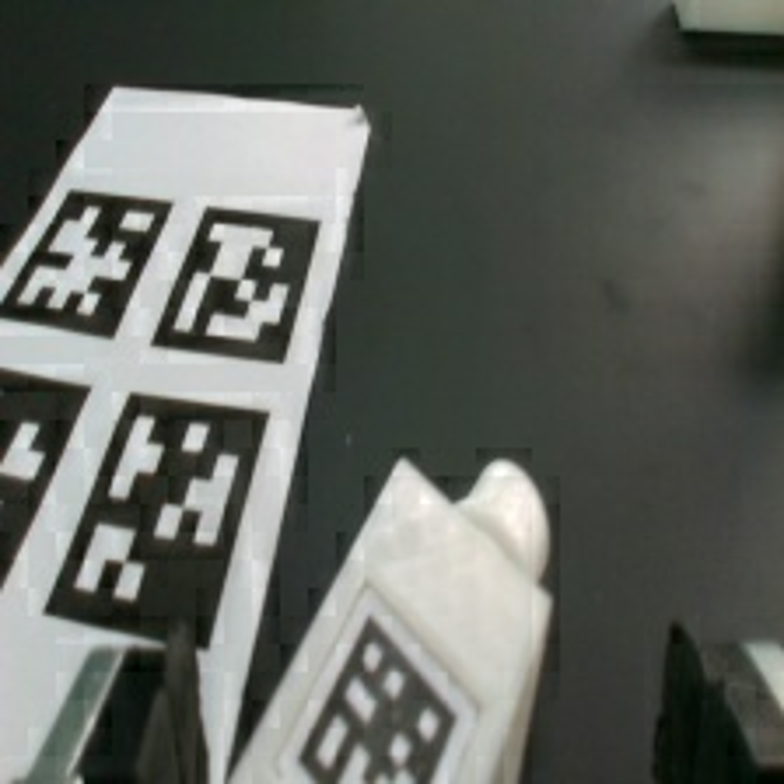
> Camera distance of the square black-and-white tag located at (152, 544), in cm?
It's 15.6 cm away.
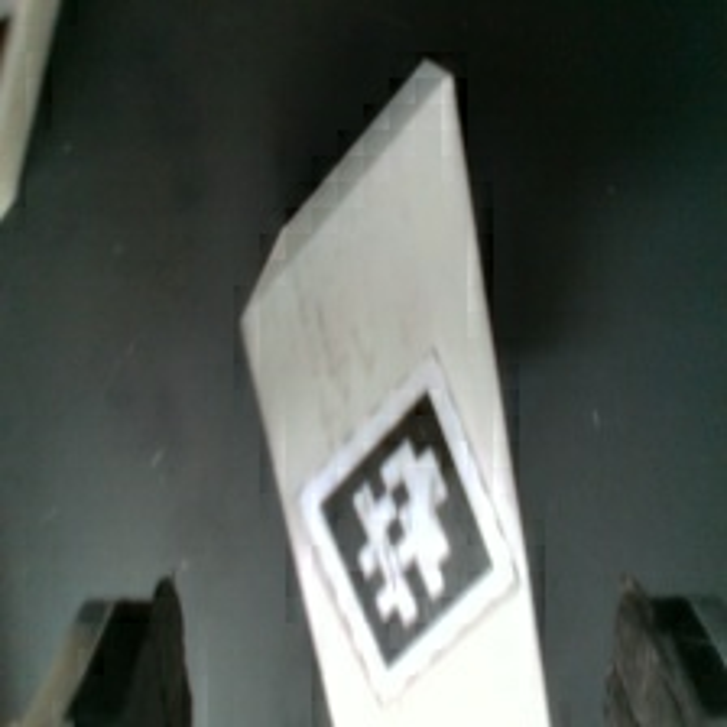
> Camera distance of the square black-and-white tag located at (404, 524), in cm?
It's 7.9 cm away.
